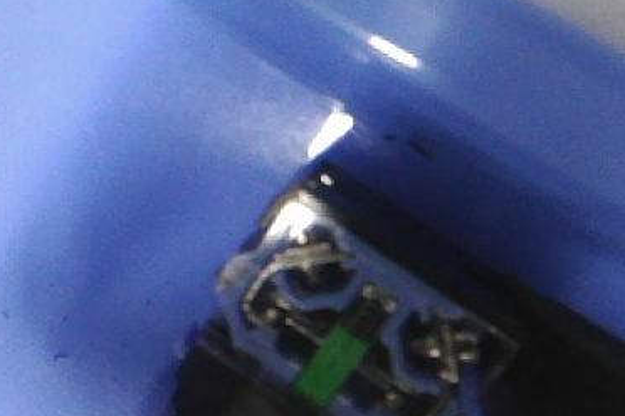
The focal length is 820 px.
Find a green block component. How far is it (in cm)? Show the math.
Location: (343, 349)
Opposite edges: (307, 400), (354, 334)
Span in the image = √((354 - 307)² + (400 - 334)²) = 81 px
Actual span ≈ 1.1 cm
Distance = focal length · actual span / span in the image = 820 · 1.1 / 81 = 11.1 cm
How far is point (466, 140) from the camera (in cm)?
10.7
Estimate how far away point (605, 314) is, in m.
0.123
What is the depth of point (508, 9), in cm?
9.2
